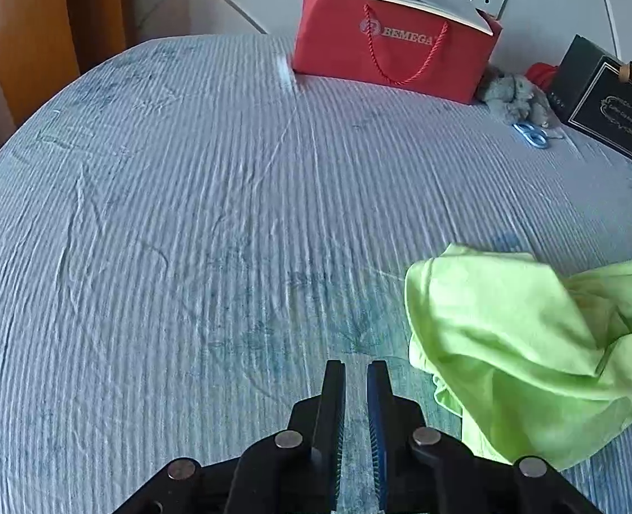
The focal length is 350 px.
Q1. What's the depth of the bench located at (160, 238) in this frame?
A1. 281 mm

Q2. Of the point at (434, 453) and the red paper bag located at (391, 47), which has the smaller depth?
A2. the point at (434, 453)

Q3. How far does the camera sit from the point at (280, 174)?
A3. 335 mm

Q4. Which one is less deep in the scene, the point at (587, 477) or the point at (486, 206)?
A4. the point at (587, 477)

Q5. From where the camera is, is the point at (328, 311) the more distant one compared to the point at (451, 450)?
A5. yes

